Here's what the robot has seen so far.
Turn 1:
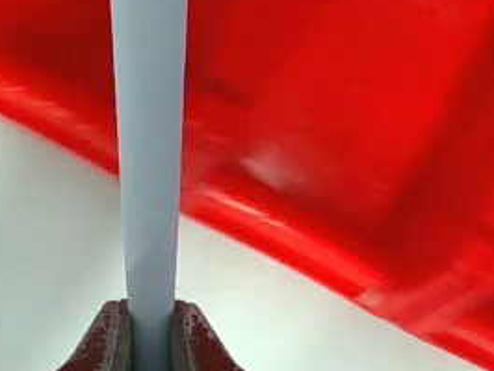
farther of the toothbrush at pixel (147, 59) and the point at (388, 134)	the point at (388, 134)
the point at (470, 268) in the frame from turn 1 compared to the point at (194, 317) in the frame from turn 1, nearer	the point at (194, 317) in the frame from turn 1
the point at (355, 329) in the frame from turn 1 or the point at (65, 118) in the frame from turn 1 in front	the point at (65, 118) in the frame from turn 1
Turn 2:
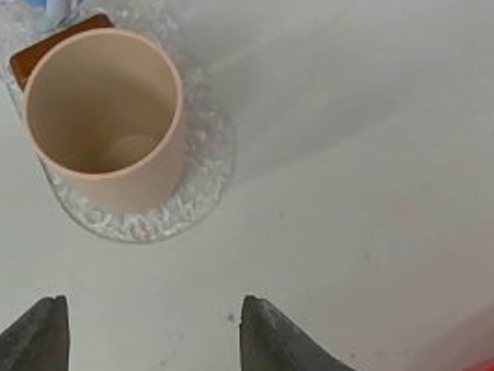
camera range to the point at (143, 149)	445 mm
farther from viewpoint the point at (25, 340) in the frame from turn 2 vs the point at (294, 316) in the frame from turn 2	the point at (294, 316) in the frame from turn 2
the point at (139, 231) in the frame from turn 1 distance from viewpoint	122 mm
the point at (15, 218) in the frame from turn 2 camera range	442 mm
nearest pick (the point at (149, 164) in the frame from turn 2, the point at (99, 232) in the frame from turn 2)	the point at (149, 164) in the frame from turn 2
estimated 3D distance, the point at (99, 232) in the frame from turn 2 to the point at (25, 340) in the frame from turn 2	331 mm
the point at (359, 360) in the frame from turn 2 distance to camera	413 mm
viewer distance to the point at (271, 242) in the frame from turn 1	327 mm
